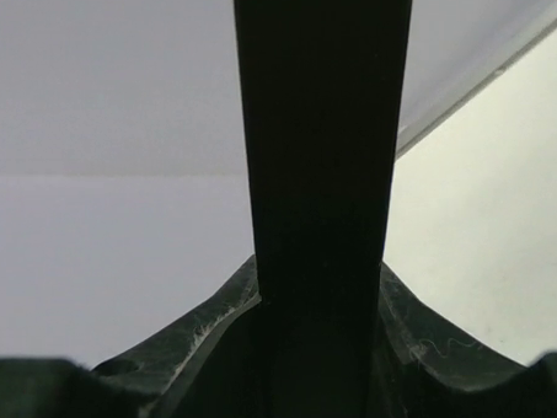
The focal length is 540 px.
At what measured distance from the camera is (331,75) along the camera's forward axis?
6.6 centimetres

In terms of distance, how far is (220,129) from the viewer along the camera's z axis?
76.6 cm

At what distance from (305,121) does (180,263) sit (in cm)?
81.7

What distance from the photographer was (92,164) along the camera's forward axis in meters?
0.831

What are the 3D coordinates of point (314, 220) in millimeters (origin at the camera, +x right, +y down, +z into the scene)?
(6, 2, 81)

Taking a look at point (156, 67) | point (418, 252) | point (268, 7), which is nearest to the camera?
point (268, 7)

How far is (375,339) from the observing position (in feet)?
0.322

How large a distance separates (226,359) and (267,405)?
0.123 ft

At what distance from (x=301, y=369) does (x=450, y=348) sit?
0.031 metres

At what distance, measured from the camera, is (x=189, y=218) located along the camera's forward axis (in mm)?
896

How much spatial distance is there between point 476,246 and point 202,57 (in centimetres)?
40.0

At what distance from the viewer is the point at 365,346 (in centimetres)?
9.7

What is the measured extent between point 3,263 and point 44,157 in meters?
0.163

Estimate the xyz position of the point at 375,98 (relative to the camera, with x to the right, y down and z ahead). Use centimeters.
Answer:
(1.3, -1.4, 6.8)

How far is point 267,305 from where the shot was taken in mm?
93

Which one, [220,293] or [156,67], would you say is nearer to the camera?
[220,293]

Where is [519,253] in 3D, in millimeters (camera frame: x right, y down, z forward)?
(272, 51, 581)

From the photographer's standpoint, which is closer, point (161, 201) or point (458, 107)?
point (458, 107)

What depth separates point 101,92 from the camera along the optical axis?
0.647 metres

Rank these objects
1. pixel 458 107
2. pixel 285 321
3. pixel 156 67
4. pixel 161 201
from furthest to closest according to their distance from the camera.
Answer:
pixel 161 201 → pixel 458 107 → pixel 156 67 → pixel 285 321

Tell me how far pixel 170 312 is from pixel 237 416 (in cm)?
77.8

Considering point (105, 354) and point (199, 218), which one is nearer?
point (105, 354)

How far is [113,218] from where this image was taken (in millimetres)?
859
